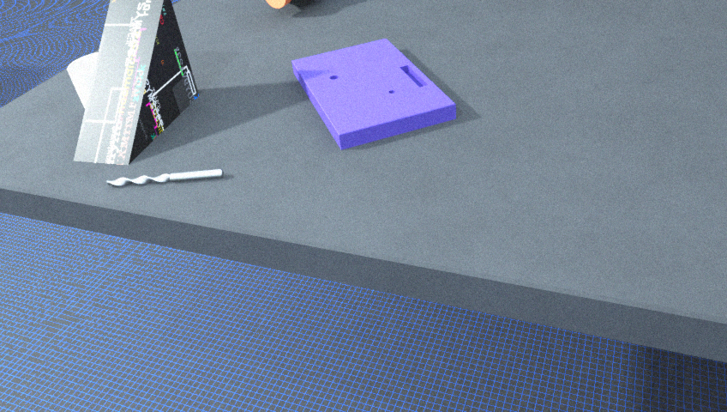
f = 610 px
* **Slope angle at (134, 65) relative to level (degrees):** 41
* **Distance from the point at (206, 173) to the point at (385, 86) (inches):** 6.3
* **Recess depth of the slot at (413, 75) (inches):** 0.3
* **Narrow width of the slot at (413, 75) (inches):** 0.3
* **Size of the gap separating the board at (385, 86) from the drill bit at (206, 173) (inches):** 3.3
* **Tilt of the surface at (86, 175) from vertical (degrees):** 90
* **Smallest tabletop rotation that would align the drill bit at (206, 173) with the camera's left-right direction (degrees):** 1
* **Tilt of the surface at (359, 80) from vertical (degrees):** 90
